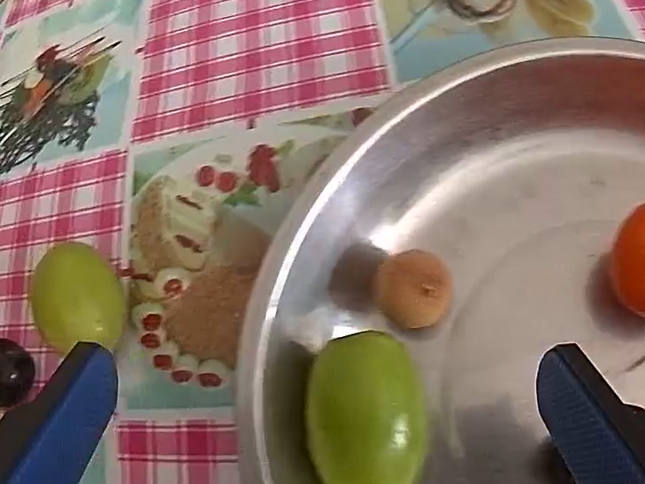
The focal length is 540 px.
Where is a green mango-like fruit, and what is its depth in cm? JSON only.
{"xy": [366, 420], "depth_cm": 14.1}
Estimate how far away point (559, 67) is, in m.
0.178
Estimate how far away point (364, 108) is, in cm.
22.1
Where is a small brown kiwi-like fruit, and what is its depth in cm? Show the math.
Location: (415, 288)
Endpoints: (412, 249), (412, 331)
Size in the image = 331 - 249 = 82 px
Physical size ~ 2.6 cm
Distance from the camera = focal length * physical size / size in the image = 540 * 2.6 / 82 = 17.1 cm
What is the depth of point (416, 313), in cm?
16.5
